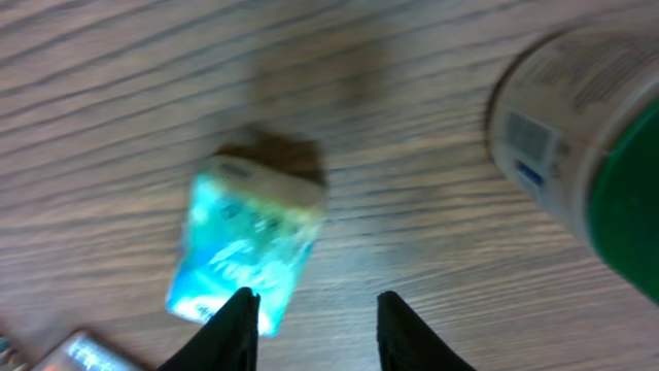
How far does the hand have to reach forward to get level with the teal tissue pack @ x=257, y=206? Report lengths in centimetres. Leave out the unit. 4.1
For the next grasp on the teal tissue pack, shift left or shift right? left
How much do I need to move up or down, in my own frame, to center the gripper on the teal tissue pack? Report lengths in centimetres. up 1.0
